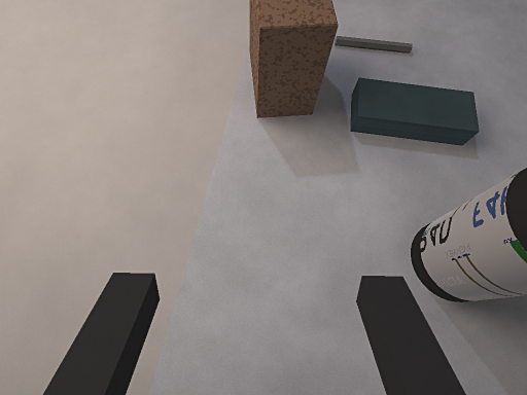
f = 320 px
1. Vertically, in the tool's frame, how far is it from the tool tip's line to the driver bit at pixel [373, 44]?
Move 5.2 centimeters up.
2. In the wrist view, how should the gripper be shifted to sit in line with the block at pixel [413, 111]?
It needs 12.1 centimeters right and 0.9 centimeters up.
3. In the gripper's own frame, what is the left/right and up/down move toward the box at pixel [289, 54]?
Correction is 1.9 centimeters right and 5.4 centimeters up.
4. How much distance separates the camera from the block at pixel [413, 111]?
The depth is 25.7 centimeters.
5. Lateral offset direction of the driver bit at pixel [373, 44] relative to the TCP: left or right?
Right for the driver bit at pixel [373, 44].
6. If the end effector travels 6.7 centimeters straight along where it's pointed, does it stop short of the box at pixel [289, 54]?
yes
7. What's the depth to the driver bit at pixel [373, 44]?
Its depth is about 30.2 centimeters.
